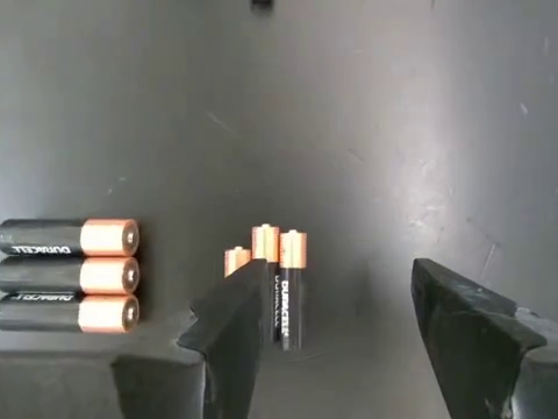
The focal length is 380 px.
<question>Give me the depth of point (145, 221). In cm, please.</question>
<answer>15.3</answer>
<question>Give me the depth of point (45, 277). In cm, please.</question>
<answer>14.1</answer>
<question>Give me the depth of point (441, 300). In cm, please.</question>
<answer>8.7</answer>
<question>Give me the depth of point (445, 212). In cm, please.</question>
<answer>14.1</answer>
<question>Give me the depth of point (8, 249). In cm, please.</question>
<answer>14.4</answer>
